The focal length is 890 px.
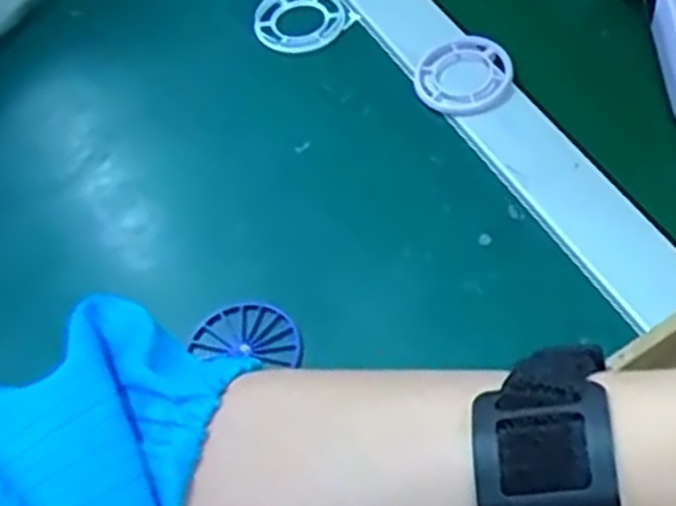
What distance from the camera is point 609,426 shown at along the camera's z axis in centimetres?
21.9

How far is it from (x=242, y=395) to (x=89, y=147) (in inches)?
10.58

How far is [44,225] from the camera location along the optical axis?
0.460 m

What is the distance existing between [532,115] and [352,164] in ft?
0.318

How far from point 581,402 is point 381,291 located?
7.84 inches

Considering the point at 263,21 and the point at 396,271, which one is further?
the point at 263,21

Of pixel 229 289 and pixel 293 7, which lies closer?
pixel 229 289

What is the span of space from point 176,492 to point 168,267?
21.4 cm

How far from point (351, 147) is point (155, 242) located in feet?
0.355

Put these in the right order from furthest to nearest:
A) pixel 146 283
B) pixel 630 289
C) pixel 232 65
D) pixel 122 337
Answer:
pixel 232 65 → pixel 146 283 → pixel 630 289 → pixel 122 337

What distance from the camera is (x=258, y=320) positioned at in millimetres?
413

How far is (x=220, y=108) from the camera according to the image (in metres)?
0.493

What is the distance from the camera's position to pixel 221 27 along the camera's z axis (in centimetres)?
53.4

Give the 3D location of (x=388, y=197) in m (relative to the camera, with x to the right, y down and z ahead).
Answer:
(0.025, -0.028, 0.443)

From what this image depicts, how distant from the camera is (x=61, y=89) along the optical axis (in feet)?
1.701

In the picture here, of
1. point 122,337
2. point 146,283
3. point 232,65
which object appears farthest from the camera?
point 232,65

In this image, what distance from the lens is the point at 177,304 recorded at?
428 millimetres

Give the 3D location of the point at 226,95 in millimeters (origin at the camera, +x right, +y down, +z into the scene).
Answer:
(-60, -87, 499)

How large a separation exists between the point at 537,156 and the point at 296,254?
130 mm

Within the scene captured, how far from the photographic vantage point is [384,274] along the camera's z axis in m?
0.417

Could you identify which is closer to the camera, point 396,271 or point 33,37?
point 396,271

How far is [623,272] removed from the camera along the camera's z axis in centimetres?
39.9

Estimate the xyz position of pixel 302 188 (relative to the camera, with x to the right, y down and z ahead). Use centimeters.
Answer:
(-1.7, -3.3, 45.1)
